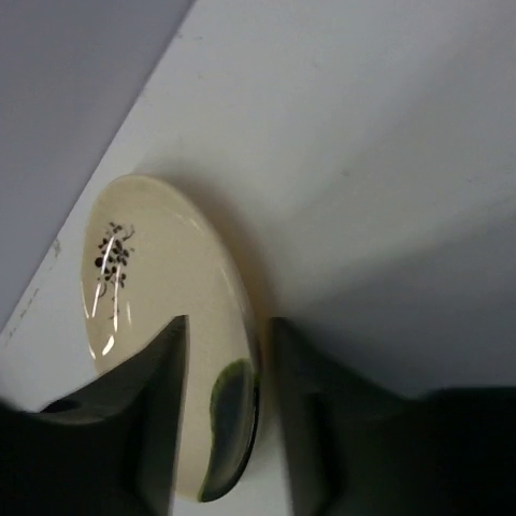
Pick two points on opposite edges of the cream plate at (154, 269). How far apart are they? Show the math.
Physical size ~ 14.3 cm
Opposite edges: (120, 179), (225, 494)
Size in the image = sqrt((225 - 120)**2 + (494 - 179)**2) = 332 px
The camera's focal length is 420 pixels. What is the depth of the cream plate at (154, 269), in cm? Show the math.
Distance = focal length * physical size / size in the image = 420 * 14.3 / 332 = 18.1 cm
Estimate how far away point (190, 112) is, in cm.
16.8
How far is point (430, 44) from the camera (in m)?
0.098
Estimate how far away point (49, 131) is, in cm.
19.7
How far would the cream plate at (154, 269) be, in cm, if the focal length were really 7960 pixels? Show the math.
Distance = focal length * physical size / size in the image = 7960 * 14.3 / 332 = 342.9 cm
